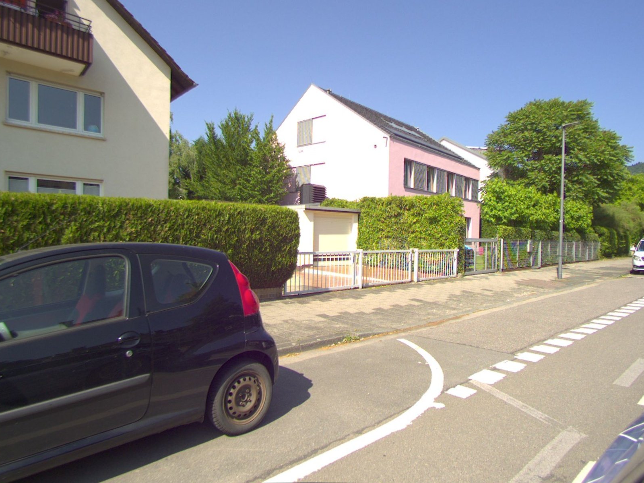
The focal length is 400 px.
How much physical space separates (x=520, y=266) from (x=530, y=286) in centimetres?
568

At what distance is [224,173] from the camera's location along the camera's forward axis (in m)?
26.2

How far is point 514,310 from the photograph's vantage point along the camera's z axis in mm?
8667

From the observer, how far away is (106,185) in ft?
42.7

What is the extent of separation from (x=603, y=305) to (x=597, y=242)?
72.2 ft

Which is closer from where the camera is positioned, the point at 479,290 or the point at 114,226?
the point at 114,226

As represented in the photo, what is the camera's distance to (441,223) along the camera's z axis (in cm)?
1506

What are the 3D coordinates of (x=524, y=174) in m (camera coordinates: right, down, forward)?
(16.13, -5.17, 32.31)

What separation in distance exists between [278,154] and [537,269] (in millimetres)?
15542

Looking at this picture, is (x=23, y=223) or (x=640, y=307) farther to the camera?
(x=640, y=307)

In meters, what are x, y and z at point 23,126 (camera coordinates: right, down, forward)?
(-8.75, -3.23, 11.45)

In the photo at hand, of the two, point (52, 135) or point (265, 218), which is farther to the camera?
point (52, 135)

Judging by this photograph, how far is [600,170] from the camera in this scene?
26.8 m

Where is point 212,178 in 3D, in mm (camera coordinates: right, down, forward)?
(-7088, -3948, 25564)

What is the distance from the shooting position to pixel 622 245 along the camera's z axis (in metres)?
33.2

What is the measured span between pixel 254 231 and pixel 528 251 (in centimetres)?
1546

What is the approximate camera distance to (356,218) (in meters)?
18.0

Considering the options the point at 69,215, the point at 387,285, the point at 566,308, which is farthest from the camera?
the point at 387,285

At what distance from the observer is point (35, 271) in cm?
229

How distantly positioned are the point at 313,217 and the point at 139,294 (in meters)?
12.8

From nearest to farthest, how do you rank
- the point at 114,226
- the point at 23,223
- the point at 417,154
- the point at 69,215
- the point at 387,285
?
the point at 23,223
the point at 69,215
the point at 114,226
the point at 387,285
the point at 417,154

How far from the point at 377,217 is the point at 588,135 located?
68.7ft

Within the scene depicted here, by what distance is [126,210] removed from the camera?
251 inches
